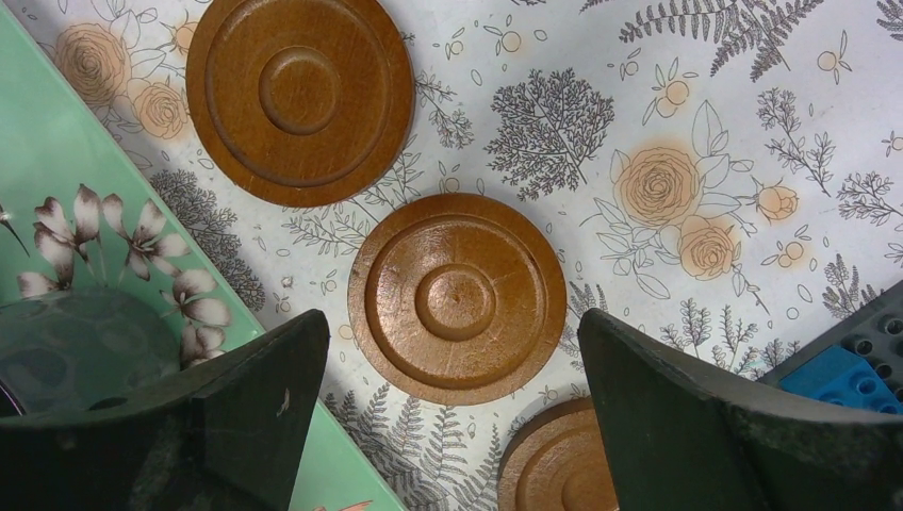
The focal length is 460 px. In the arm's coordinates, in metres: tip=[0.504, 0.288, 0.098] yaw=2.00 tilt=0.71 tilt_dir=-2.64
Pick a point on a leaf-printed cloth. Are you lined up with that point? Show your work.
Leaf-printed cloth: pixel (678, 127)
Spot straight below the gripper: (465, 269)
Error right in the picture ≈ 0.101 m
Error up in the picture ≈ 0.068 m
Picture right, in the arm's axes = (cos(yaw), sin(yaw)) = (cos(2.00), sin(2.00)) = (-0.416, 0.909)
Picture up, in the arm's axes = (-sin(yaw), cos(yaw)) = (-0.909, -0.416)
Move = error right × picture right + error up × picture up = 0.101 × (-0.416, 0.909) + 0.068 × (-0.909, -0.416) = (-0.104, 0.064) m
Target = tip + move = (0.504, 0.288) + (-0.104, 0.064) = (0.400, 0.352) m
Distance to move = √((-0.104)² + 0.064²) = 0.122 m
Lined up (within 0.02 m)? 0.122 ≥ 0.02, so no
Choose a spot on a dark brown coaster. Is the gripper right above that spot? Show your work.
Dark brown coaster: pixel (459, 300)
Spot straight below the gripper: (465, 269)
Error right in the picture ≈ -0.003 m
Error up in the picture ≈ -0.017 m
Picture right, in the arm's axes = (cos(yaw), sin(yaw)) = (cos(2.00), sin(2.00)) = (-0.416, 0.909)
Picture up, in the arm's axes = (-sin(yaw), cos(yaw)) = (-0.909, -0.416)
Move = error right × picture right + error up × picture up = -0.003 × (-0.416, 0.909) + (-0.017) × (-0.909, -0.416) = (0.017, 0.004) m
Target = tip + move = (0.504, 0.288) + (0.017, 0.004) = (0.521, 0.292) m
Distance to move = √(0.017² + 0.004²) = 0.017 m
Lined up (within 0.02 m)? 0.017 < 0.02, so yes
